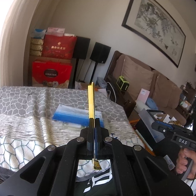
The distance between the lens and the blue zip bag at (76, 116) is 30.6 centimetres.
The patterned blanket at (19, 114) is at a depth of 22.4 centimetres.
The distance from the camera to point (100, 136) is 8.5 centimetres.
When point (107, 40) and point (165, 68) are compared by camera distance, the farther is point (165, 68).
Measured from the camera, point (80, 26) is 85.7 centimetres away.
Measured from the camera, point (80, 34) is 91.9 centimetres away.
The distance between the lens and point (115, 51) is 111.9 centimetres.
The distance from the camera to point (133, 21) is 91.3 centimetres.
